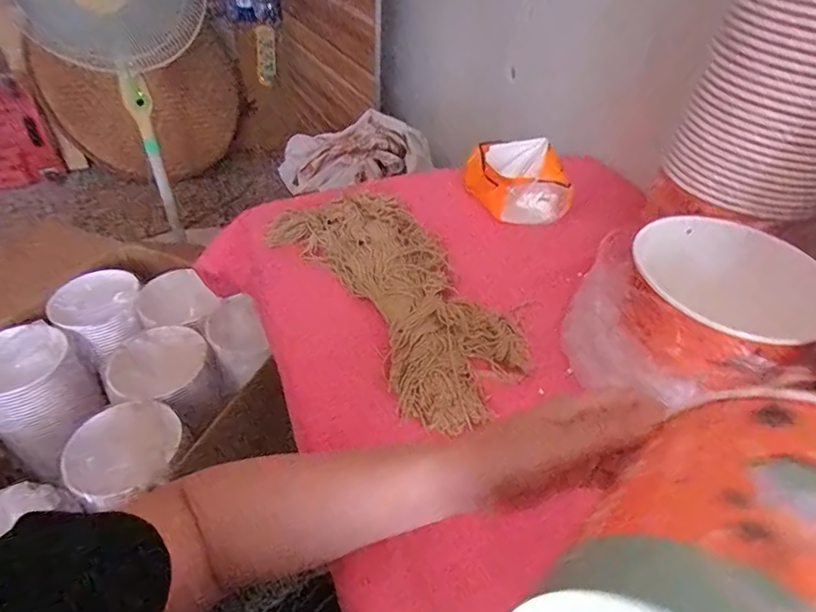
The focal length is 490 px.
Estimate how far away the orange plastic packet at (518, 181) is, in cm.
70.4
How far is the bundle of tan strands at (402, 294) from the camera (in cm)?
55.7
